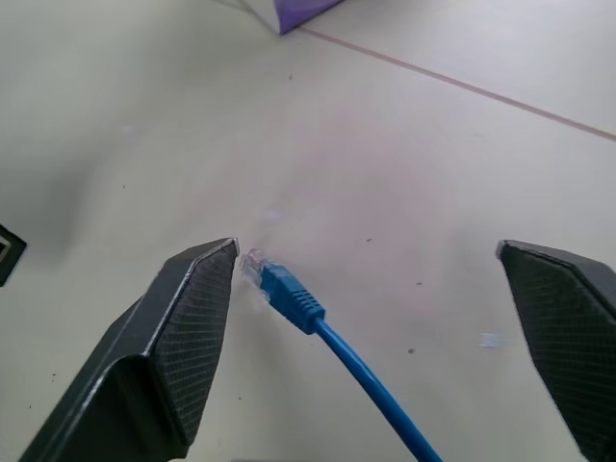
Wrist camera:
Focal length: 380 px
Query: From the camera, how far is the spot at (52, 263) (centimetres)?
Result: The distance from the camera to the spot at (52, 263) is 15.8cm.
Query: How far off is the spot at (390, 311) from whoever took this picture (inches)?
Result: Measured from the camera, the spot at (390, 311) is 4.9in away.
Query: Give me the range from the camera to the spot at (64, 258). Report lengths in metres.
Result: The range from the camera to the spot at (64, 258) is 0.159m.
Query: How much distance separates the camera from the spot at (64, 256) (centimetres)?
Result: Looking through the camera, the spot at (64, 256) is about 15.9cm away.
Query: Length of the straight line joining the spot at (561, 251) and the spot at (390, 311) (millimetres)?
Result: The actual distance between the spot at (561, 251) and the spot at (390, 311) is close to 54mm.
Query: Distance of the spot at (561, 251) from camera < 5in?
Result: Yes.
